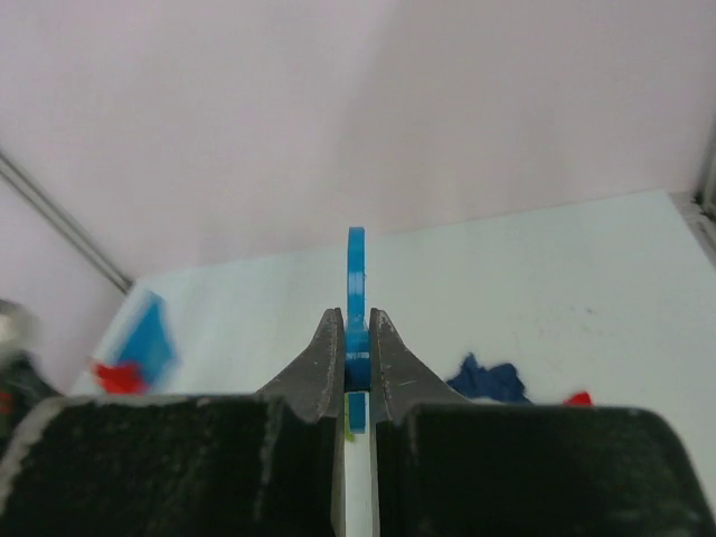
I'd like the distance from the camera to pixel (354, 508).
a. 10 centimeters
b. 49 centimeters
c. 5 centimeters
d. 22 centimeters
a
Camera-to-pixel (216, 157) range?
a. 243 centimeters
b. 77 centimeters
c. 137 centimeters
b
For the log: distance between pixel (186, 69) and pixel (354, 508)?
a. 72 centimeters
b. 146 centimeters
a
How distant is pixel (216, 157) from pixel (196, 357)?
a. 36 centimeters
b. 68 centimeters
a
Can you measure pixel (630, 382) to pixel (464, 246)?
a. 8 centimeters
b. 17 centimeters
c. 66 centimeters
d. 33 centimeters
d
